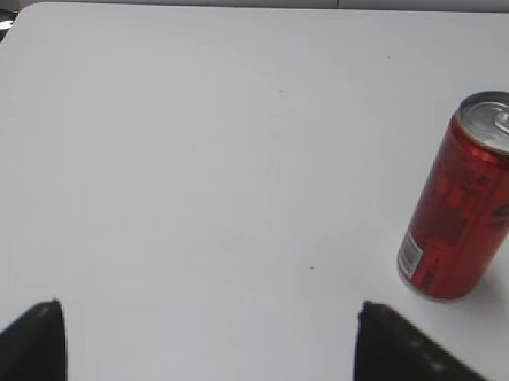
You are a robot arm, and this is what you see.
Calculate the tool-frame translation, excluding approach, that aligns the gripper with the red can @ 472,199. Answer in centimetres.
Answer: right 15.6, down 4.7
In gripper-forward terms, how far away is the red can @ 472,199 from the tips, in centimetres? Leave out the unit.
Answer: 20.9
